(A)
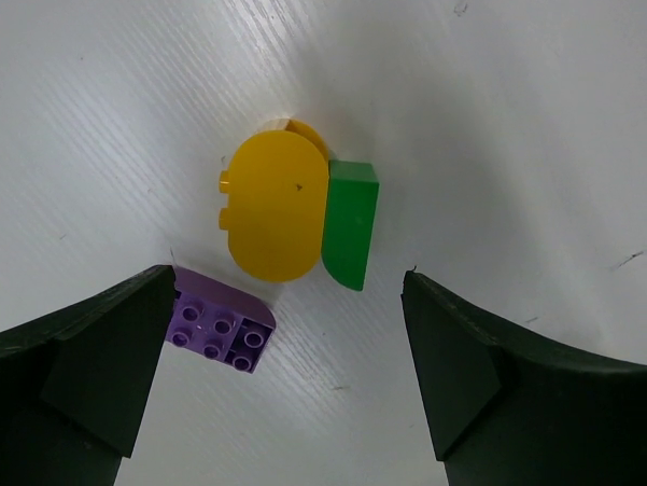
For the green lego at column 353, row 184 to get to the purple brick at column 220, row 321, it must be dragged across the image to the left.
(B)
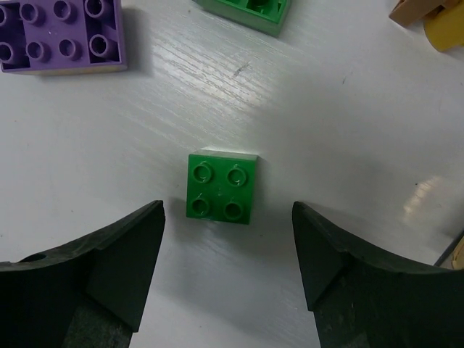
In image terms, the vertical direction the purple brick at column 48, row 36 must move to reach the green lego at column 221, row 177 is down.
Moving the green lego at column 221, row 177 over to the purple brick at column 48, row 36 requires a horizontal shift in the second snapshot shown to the left.
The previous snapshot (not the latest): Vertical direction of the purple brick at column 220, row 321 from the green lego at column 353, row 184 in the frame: down
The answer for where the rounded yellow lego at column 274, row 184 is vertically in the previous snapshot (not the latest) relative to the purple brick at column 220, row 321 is up.
